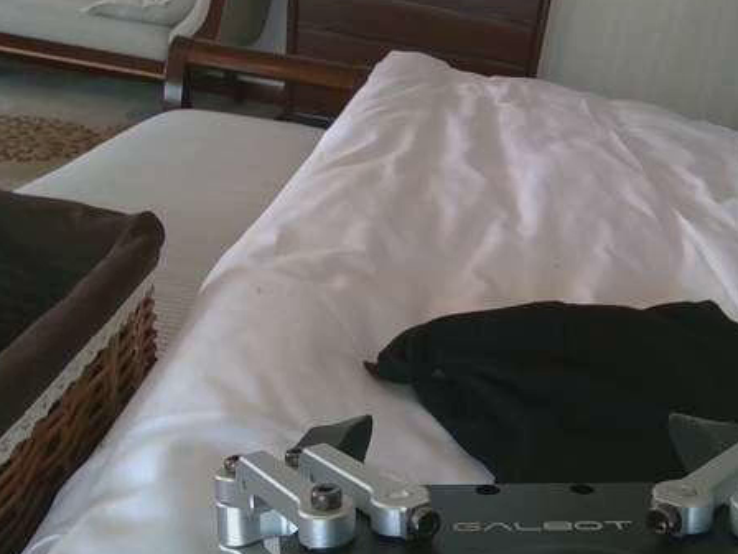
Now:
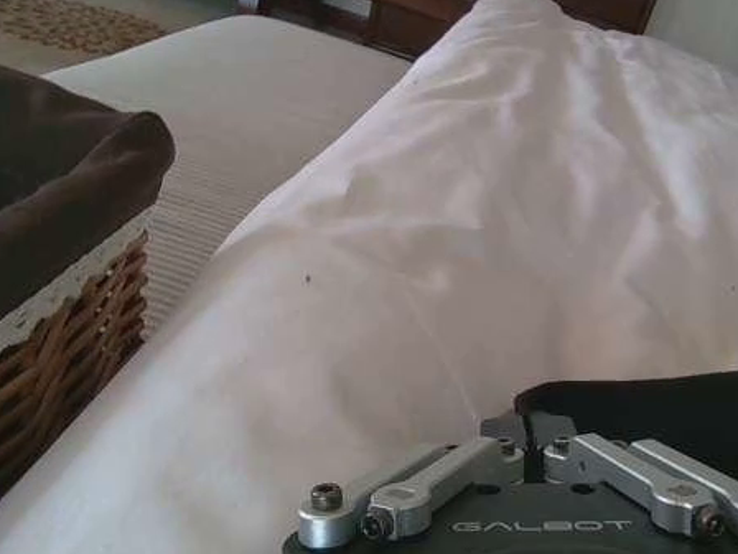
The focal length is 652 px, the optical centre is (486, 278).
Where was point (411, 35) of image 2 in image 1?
[324, 99]
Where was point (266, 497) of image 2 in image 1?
[253, 380]
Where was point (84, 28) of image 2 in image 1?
[13, 139]
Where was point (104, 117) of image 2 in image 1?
[119, 220]
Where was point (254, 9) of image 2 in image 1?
[179, 102]
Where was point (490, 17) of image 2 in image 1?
[382, 87]
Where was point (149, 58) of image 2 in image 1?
[97, 163]
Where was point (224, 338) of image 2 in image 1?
[219, 323]
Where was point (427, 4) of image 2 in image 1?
[332, 77]
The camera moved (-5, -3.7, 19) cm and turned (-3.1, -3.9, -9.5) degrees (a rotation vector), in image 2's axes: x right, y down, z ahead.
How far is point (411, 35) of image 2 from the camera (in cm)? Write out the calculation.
Match in image 1: (324, 99)
Lens distortion: small
Without the rotation = (324, 99) rotated by (3.1, 3.9, 9.5) degrees = (402, 42)
Shift in x = 402 − 411 = -9 px, too small to triangulate
Depth ≈ 276.1 cm
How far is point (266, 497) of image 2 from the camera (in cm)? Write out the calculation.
Match in image 1: (253, 380)
Lens distortion: small
Without the rotation = (253, 380) rotated by (3.1, 3.9, 9.5) degrees = (293, 307)
Shift in y = 307 − 497 = -190 px
Pixels from centre = 307 − 278 = 29 px
Depth = (focal length × move down − pixels from centre × move ahead) ÷ shift = (652 × (-3.7) − 29 × 19) ÷ (-190) = (-2412.4 − 551) ÷ (-190) = -2963.4 ÷ (-190) = 15.6 cm
